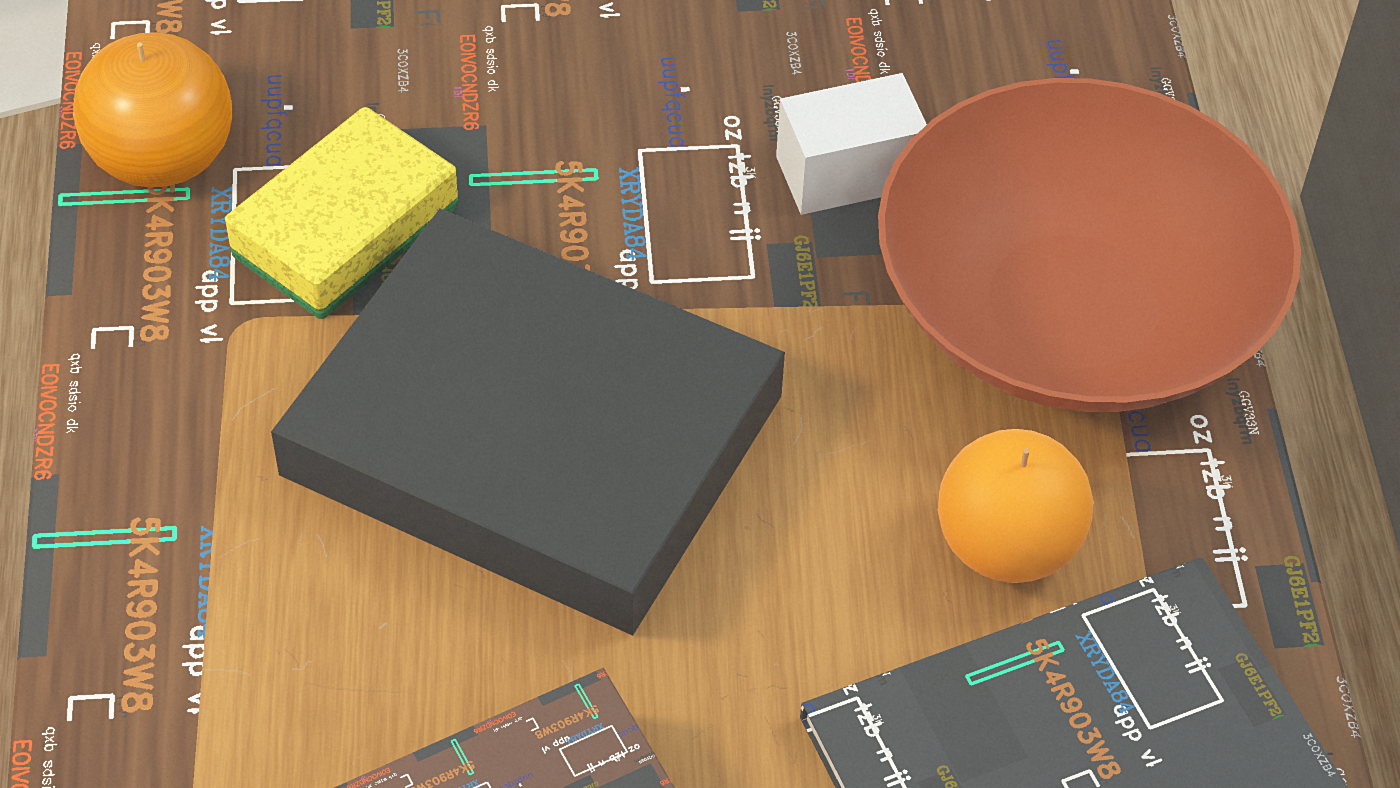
The camera sees the box seen at (531, 418) at a depth of 1.17 m.
Between the bowl seen at (1088, 243) and the box seen at (531, 418), the distance is 0.29 m.
Comparing the block seen at (845, 140) with pixel (1365, 336), the object at greater depth is pixel (1365, 336).
Pixel (773, 757) is at a depth of 1.12 m.
Looking through the camera, the sponge seen at (341, 212) is about 1.25 m away.
The estimated depth of the bowl seen at (1088, 243) from the camera is 1.28 m.
The actual distance between the block seen at (845, 140) and pixel (684, 385) is close to 0.16 m.
In this image, the depth of pixel (1156, 405) is roughly 1.23 m.
